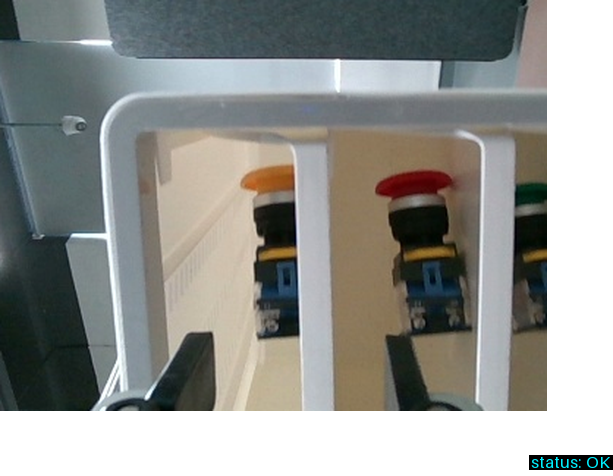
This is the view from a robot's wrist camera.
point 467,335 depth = 25.4 centimeters
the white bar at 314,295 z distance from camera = 20.7 centimeters
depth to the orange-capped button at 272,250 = 25.2 centimeters
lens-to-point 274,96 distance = 19.1 centimeters
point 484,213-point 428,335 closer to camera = point 484,213
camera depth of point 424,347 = 26.9 centimeters
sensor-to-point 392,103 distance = 18.6 centimeters
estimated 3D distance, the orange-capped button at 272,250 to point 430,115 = 9.8 centimeters
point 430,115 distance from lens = 18.6 centimeters
